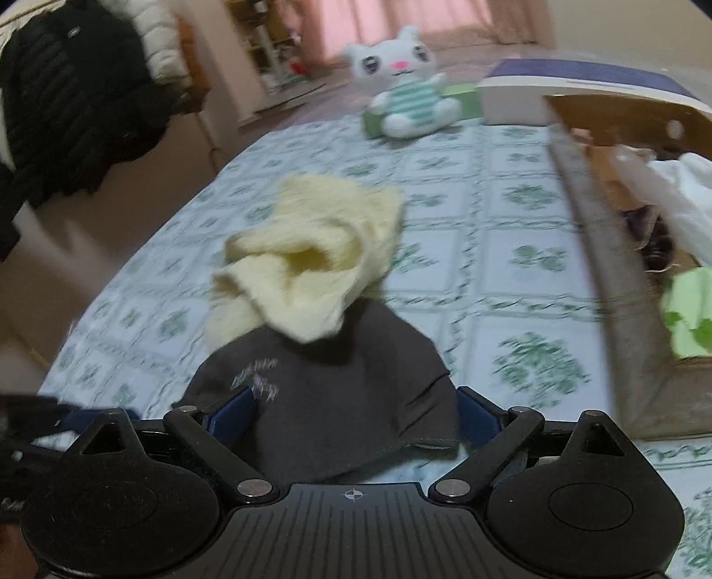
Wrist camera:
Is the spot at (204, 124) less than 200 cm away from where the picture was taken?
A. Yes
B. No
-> A. Yes
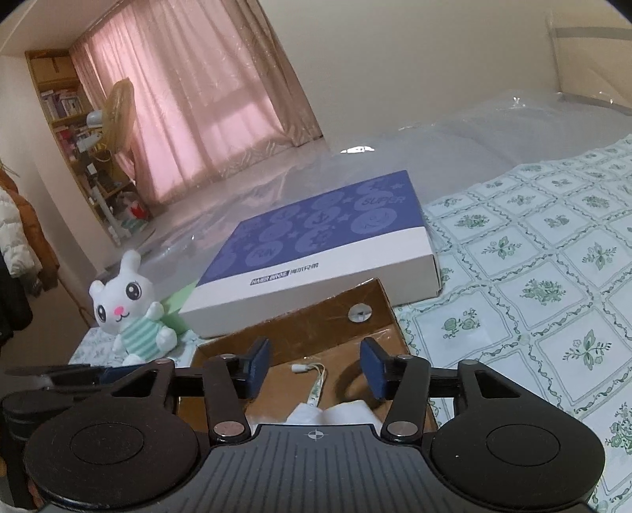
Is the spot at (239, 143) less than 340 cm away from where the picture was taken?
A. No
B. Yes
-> B. Yes
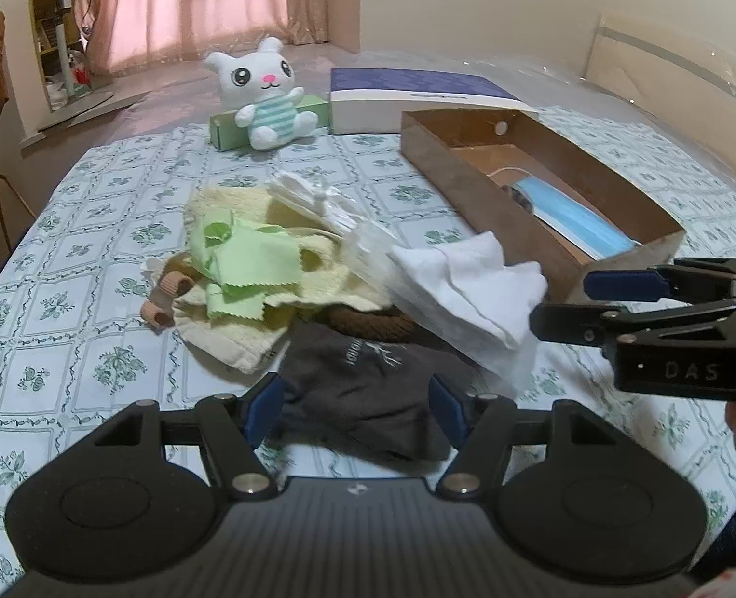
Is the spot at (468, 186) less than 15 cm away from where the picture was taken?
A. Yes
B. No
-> B. No
